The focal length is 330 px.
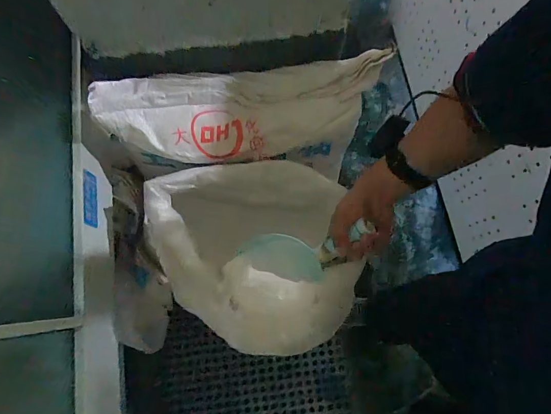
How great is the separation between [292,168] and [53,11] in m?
0.441

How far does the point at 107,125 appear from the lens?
57.1 cm

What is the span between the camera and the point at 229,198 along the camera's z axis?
718mm

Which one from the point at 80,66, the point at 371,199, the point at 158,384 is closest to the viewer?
the point at 371,199

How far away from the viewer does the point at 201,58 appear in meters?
0.606

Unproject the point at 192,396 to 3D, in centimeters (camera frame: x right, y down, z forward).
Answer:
(-18.6, 42.8, 75.5)

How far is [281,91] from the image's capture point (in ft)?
2.168

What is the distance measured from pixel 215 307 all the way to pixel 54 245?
0.310m

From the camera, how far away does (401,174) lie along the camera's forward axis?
0.468m

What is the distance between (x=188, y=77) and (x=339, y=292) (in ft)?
1.513

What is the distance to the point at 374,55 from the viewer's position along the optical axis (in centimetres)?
63.5

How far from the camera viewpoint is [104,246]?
69.7cm

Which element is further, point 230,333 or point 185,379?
point 185,379

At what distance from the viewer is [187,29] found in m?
0.539

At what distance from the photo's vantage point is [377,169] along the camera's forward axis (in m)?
0.492

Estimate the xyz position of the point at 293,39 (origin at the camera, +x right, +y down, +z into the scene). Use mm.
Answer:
(33, -300, 602)

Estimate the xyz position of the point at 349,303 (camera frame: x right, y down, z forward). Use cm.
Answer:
(11.1, 14.3, 49.3)

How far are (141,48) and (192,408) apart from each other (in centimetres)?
73.9

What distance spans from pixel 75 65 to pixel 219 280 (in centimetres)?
42.5

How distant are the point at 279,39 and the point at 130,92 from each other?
0.275m

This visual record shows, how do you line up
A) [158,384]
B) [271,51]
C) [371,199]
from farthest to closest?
[158,384] > [271,51] > [371,199]

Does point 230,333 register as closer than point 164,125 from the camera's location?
Yes

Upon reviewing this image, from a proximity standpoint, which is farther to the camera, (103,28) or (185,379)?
(185,379)
